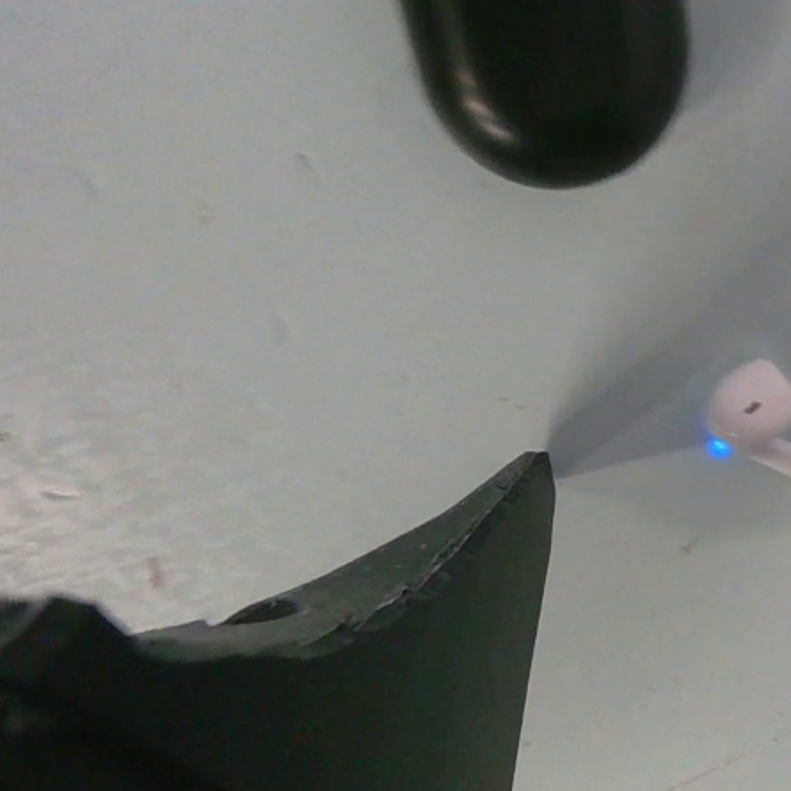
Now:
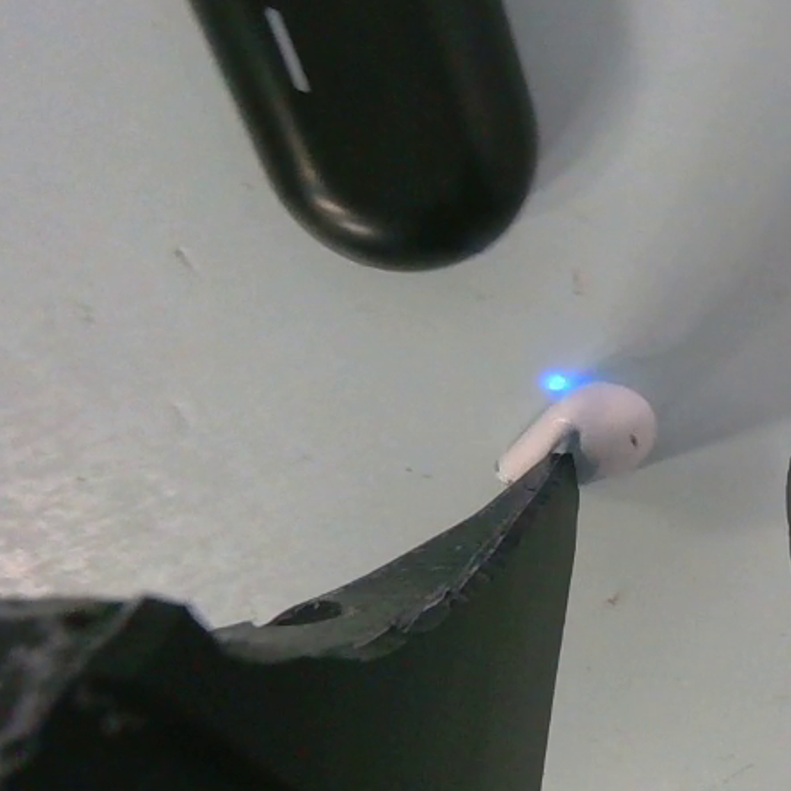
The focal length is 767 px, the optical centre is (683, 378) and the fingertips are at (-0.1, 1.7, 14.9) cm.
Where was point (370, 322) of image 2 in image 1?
[483, 242]
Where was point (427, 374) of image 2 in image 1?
[533, 301]
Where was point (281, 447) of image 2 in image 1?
[378, 366]
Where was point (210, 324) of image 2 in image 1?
[325, 231]
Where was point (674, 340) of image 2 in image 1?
[780, 287]
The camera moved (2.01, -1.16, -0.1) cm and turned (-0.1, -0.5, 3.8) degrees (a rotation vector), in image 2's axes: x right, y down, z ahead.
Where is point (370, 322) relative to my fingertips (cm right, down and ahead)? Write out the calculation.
Same point in image 1: (483, 242)
Lens distortion: small
With the camera's turn undone = (483, 242) rotated by (0.1, 0.5, -3.8) degrees = (481, 254)
Parallax in x = 481 - 370 = 111 px
Pixels from centre = 481 - 683 = -202 px
Depth = (focal length × move right - pixels from centre × move ahead) / parallax = (767 × 2.01 - (-202) × (-0.1)) / 111 = (1541.67 - 20.2) / 111 = 1521.47 / 111 = 13.7 cm
Right of the camera = (x - centre x) × depth / focal length = (370 - 683) × 13.7 / 767 = -5.6 cm
Down from the camera = (y - centre y) × depth / focal length = (322 - 378) × 13.7 / 767 = -1.0 cm
From the fingertips = (right, down, depth) - fingertips = (-5.6, -1.0, 13.7) - (-0.1, 1.7, 14.9) = (-5.5, -2.7, -1.2) cm
Between the fingers? no
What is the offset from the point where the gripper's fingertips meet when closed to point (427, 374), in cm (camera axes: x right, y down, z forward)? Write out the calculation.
Same point in image 1: (533, 301)
Lens distortion: small
With the camera's turn undone = (533, 301) rotated by (0.1, 0.5, -3.8) degrees = (535, 310)
Parallax in x = 535 - 427 = 108 px
Pixels from centre = 535 - 683 = -148 px
Depth = (focal length × move right - pixels from centre × move ahead) / parallax = (767 × 2.01 - (-148) × (-0.1)) / 108 = (1541.67 - 14.8) / 108 = 1526.87 / 108 = 14.1 cm
Right of the camera = (x - centre x) × depth / focal length = (427 - 683) × 14.1 / 767 = -4.7 cm
Down from the camera = (y - centre y) × depth / focal length = (374 - 378) × 14.1 / 767 = -0.1 cm
From the fingertips = (right, down, depth) - fingertips = (-4.7, -0.1, 14.1) - (-0.1, 1.7, 14.9) = (-4.6, -1.8, -0.8) cm
Between the fingers? maybe
